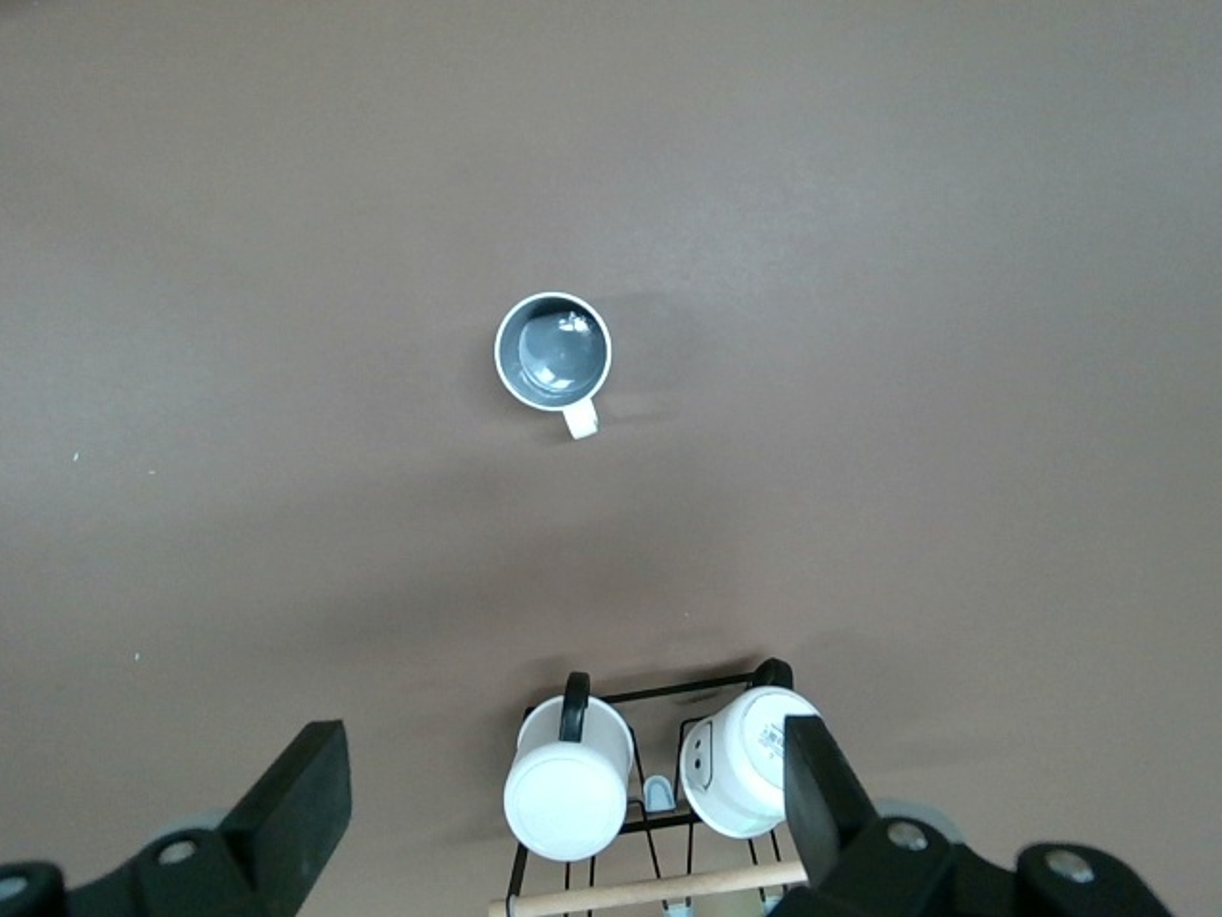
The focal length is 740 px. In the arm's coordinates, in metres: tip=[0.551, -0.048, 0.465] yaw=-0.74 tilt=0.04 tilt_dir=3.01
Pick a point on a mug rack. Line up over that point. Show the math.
Mug rack: pixel (770, 870)
Where the gripper would land: (616, 455)
Gap right in the picture ≈ 0.107 m
Gap up in the picture ≈ -0.277 m
Picture right, in the arm's axes = (cos(yaw), sin(yaw)) = (cos(-0.74), sin(-0.74)) = (0.738, -0.674)
Picture up, in the arm's axes = (-sin(yaw), cos(yaw)) = (0.674, 0.738)
Move = gap right · picture right + gap up · picture up = 0.107 · (0.738, -0.674) + (-0.277) · (0.674, 0.738) = (-0.108, -0.277) m
Goal = tip + move = (0.551, -0.048) + (-0.108, -0.277) = (0.443, -0.325) m
Distance to move = √((-0.108)² + (-0.277)²) = 0.297 m
Already lined up (within 0.02 m)? 0.297 ≥ 0.02, so no
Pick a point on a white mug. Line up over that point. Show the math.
White mug: pixel (732, 759)
Where the gripper would land: (616, 455)
Gap right in the picture ≈ 0.081 m
Gap up in the picture ≈ -0.197 m
Picture right, in the arm's axes = (cos(yaw), sin(yaw)) = (cos(-0.74), sin(-0.74)) = (0.738, -0.674)
Picture up, in the arm's axes = (-sin(yaw), cos(yaw)) = (0.674, 0.738)
Move = gap right · picture right + gap up · picture up = 0.081 · (0.738, -0.674) + (-0.197) · (0.674, 0.738) = (-0.073, -0.200) m
Goal = tip + move = (0.551, -0.048) + (-0.073, -0.200) = (0.478, -0.248) m
Distance to move = √((-0.073)² + (-0.200)²) = 0.213 m
Already lined up (within 0.02 m)? 0.213 ≥ 0.02, so no
